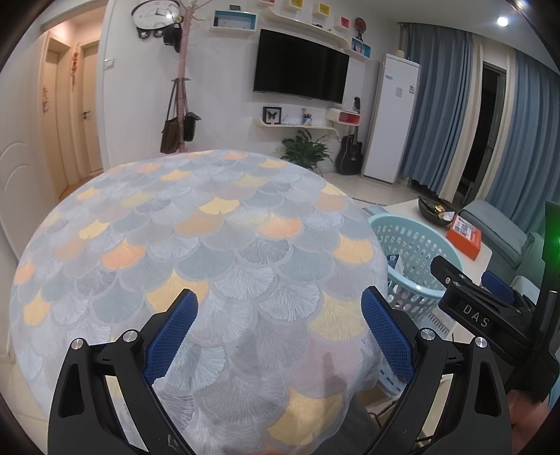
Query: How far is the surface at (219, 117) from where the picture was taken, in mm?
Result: 1618 millimetres.
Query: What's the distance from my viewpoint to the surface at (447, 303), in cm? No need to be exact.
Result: The camera is 10 centimetres from the surface at (447, 303).
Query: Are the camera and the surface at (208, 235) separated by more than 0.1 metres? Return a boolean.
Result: True
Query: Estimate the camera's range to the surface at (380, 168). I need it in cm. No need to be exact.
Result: That's 253 centimetres.
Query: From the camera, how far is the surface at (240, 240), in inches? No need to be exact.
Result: Depth: 9 inches.
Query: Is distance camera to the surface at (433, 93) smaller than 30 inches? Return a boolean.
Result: False
